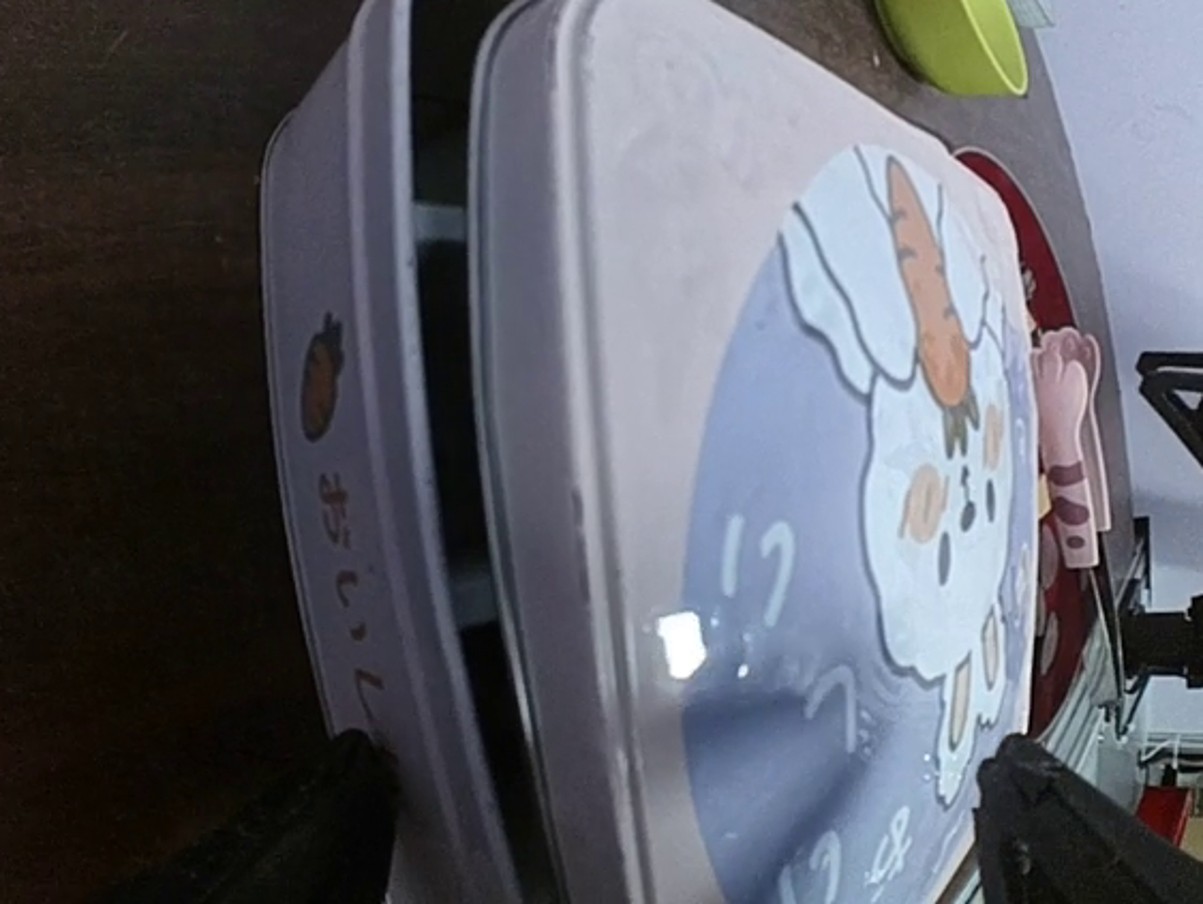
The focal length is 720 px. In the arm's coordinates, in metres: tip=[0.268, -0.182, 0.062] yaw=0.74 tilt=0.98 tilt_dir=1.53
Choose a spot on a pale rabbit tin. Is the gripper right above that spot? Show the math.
Pale rabbit tin: pixel (617, 412)
Where the gripper would land: (685, 784)
Offset right in the picture ≈ -0.034 m
Offset up in the picture ≈ 0.046 m
Picture right, in the arm's axes = (cos(yaw), sin(yaw)) = (cos(0.74), sin(0.74)) = (0.738, 0.674)
Picture up, in the arm's axes = (-sin(yaw), cos(yaw)) = (-0.674, 0.738)
Move = offset right × picture right + offset up × picture up = -0.034 × (0.738, 0.674) + 0.046 × (-0.674, 0.738) = (-0.056, 0.011) m
Goal = tip + move = (0.268, -0.182) + (-0.056, 0.011) = (0.212, -0.171) m
Length of the move = √((-0.056)² + 0.011²) = 0.057 m
Lined up (within 0.02 m)? 0.057 ≥ 0.02, so no
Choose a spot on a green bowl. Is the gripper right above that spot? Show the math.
Green bowl: pixel (949, 1)
Where the gripper would land: (685, 784)
Offset right in the picture ≈ 0.180 m
Offset up in the picture ≈ 0.276 m
Picture right, in the arm's axes = (cos(yaw), sin(yaw)) = (cos(0.74), sin(0.74)) = (0.738, 0.674)
Picture up, in the arm's axes = (-sin(yaw), cos(yaw)) = (-0.674, 0.738)
Move = offset right × picture right + offset up × picture up = 0.180 × (0.738, 0.674) + 0.276 × (-0.674, 0.738) = (-0.053, 0.325) m
Goal = tip + move = (0.268, -0.182) + (-0.053, 0.325) = (0.215, 0.143) m
Length of the move = √((-0.053)² + 0.325²) = 0.329 m
Lined up (within 0.02 m)? 0.329 ≥ 0.02, so no
